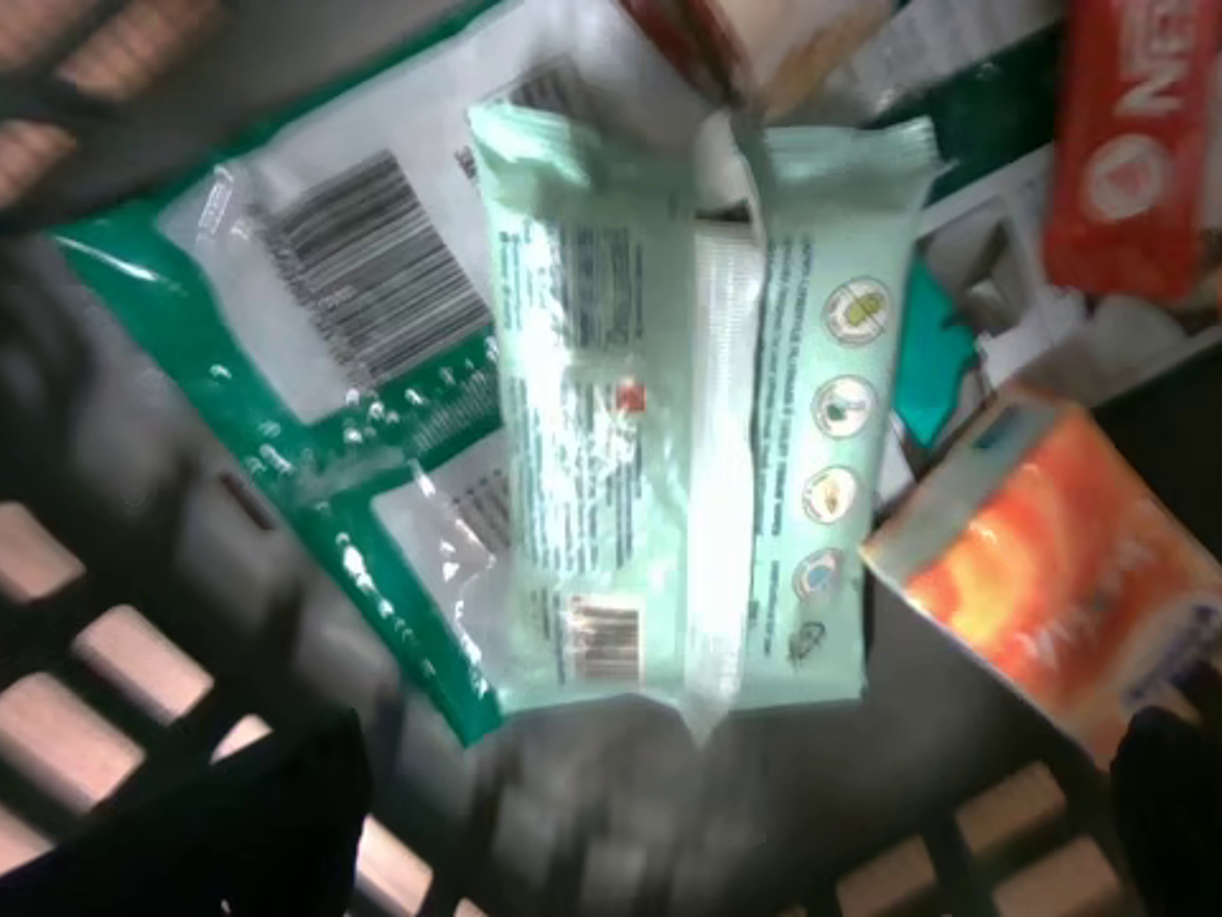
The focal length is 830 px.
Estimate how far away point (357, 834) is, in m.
0.095
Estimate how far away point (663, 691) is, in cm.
18.6
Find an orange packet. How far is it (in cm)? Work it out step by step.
Position in the image: (1037, 551)
Edges: (981, 656), (1141, 481)
Apparent size = sqrt((1141 - 981)**2 + (656 - 481)**2) = 237 px
Physical size ~ 4.8 cm
Distance from the camera = focal length * physical size / apparent size = 830 * 4.8 / 237 = 16.8 cm
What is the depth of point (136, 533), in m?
0.180
